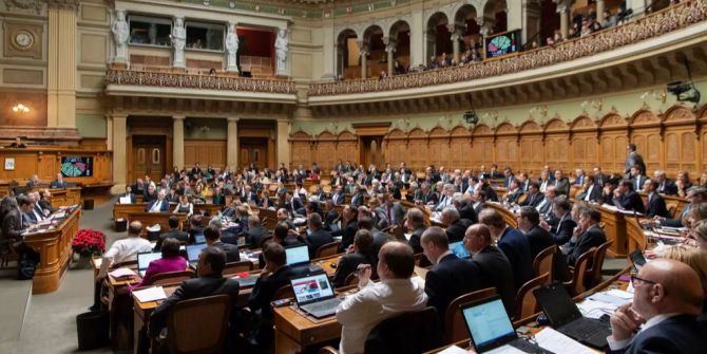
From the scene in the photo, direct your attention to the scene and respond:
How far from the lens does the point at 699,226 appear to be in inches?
135

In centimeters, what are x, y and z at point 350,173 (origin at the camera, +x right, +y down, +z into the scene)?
(-10, -12, 1848)

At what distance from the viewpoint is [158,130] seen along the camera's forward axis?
21609mm

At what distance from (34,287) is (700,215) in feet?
28.4

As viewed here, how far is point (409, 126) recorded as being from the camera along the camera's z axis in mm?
21328

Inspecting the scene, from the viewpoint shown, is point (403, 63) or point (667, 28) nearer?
point (667, 28)

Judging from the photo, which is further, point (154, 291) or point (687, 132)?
point (687, 132)

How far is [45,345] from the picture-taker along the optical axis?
531 cm

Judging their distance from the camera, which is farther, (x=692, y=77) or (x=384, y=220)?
(x=692, y=77)

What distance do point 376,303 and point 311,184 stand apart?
646 inches

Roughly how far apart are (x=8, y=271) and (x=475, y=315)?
8300 millimetres

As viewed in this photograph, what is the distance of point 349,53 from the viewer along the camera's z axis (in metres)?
26.4

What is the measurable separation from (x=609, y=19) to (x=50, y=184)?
17097 millimetres

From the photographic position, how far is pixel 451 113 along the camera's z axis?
1978 cm

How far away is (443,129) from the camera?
20.0 m

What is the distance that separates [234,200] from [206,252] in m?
9.49

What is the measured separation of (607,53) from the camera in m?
12.8

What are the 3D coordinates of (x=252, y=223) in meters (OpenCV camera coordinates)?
(-1.58, 0.73, 7.54)

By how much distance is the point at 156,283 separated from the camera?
4.57 m

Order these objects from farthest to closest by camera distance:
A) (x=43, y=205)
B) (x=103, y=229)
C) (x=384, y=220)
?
1. (x=103, y=229)
2. (x=43, y=205)
3. (x=384, y=220)

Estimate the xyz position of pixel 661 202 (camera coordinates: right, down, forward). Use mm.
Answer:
(5027, 414, 7863)

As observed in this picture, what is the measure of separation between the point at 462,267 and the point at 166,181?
1385cm

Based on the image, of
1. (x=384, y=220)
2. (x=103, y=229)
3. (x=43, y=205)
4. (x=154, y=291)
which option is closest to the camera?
(x=154, y=291)
